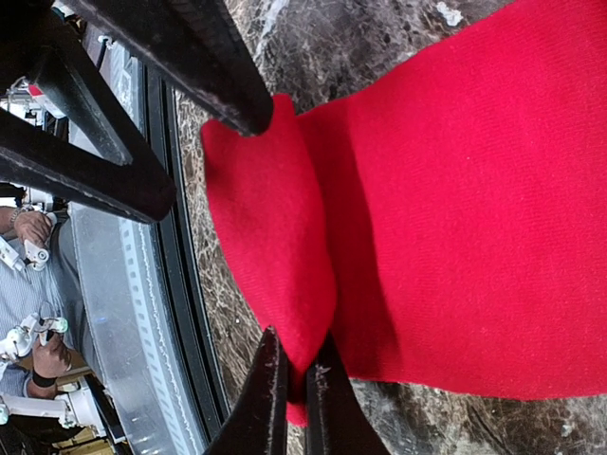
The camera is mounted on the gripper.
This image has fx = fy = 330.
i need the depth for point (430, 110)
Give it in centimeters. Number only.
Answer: 6.3
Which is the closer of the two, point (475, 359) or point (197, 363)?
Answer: point (475, 359)
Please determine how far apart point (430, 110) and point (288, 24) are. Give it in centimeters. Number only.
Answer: 6.3
